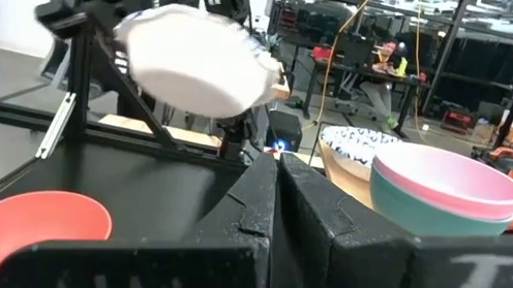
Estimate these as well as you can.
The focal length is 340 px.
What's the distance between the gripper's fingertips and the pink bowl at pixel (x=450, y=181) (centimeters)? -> The gap from the gripper tips to the pink bowl at pixel (x=450, y=181) is around 37.2 cm.
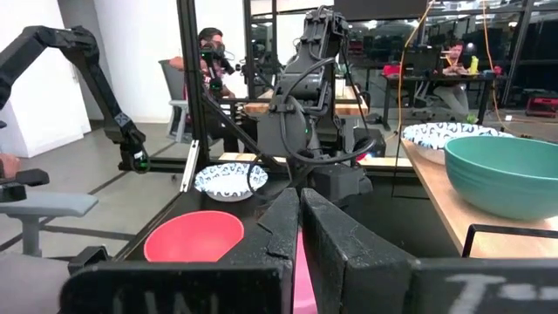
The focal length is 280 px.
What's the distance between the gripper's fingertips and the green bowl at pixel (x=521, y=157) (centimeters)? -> The gap from the gripper tips to the green bowl at pixel (x=521, y=157) is around 41.4 cm.
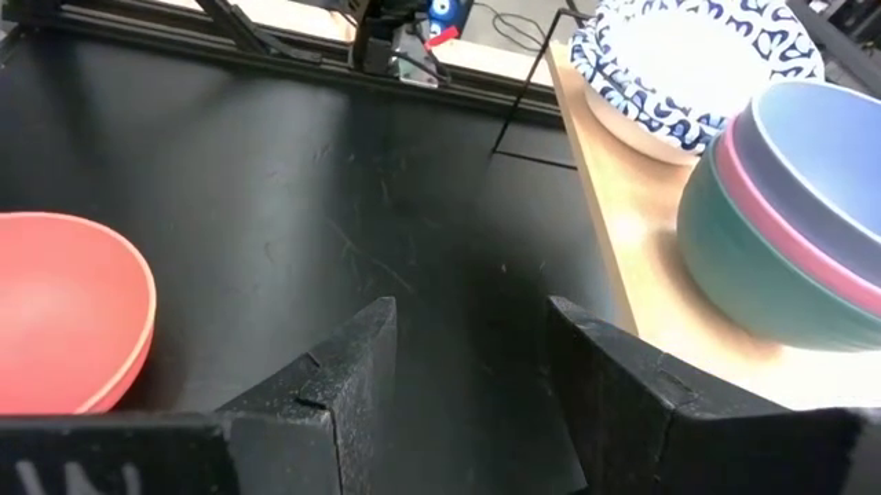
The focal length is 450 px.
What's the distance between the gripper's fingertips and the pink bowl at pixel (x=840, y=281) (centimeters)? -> The gap from the gripper tips to the pink bowl at pixel (x=840, y=281) is around 17.0 cm.
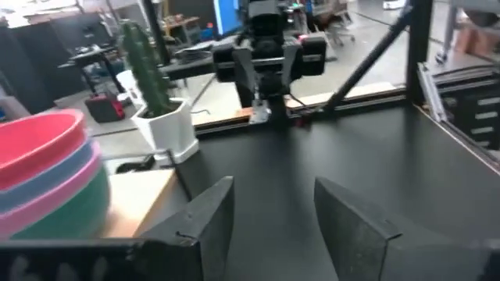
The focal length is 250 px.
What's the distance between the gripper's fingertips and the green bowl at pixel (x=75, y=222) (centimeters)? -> The gap from the gripper tips to the green bowl at pixel (x=75, y=222) is around 22.4 cm.
